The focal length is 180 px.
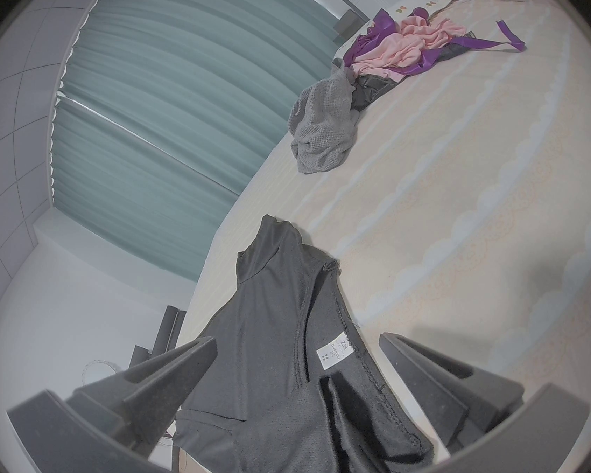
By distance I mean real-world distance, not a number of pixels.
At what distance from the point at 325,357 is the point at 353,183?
0.669 feet

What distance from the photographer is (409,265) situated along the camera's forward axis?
0.403 feet

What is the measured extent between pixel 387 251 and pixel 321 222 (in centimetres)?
11.6

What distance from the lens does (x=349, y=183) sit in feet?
0.778

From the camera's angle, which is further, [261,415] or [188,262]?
[188,262]

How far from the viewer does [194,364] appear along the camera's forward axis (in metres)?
0.064

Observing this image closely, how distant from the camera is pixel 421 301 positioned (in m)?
0.103

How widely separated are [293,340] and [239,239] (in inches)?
18.97

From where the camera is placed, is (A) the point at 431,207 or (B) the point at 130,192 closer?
(A) the point at 431,207

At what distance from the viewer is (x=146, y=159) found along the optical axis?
1.330 meters

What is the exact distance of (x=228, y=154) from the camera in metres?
1.451

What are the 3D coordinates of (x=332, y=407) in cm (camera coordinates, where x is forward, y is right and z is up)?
(9.9, 2.8, -12.5)

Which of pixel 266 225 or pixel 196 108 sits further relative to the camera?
pixel 196 108

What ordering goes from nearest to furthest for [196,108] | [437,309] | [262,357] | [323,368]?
[437,309], [323,368], [262,357], [196,108]

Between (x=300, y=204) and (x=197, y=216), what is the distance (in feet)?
5.905

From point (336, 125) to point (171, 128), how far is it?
1645 millimetres

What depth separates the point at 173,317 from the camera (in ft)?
6.147

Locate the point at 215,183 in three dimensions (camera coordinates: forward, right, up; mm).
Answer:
(1590, -743, 501)

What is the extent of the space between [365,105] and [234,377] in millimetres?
547

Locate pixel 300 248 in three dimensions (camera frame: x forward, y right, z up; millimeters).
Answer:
(225, 6, -14)

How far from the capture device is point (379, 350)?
10.8cm

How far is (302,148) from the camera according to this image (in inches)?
11.99

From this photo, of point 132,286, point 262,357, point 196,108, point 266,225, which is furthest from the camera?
point 132,286
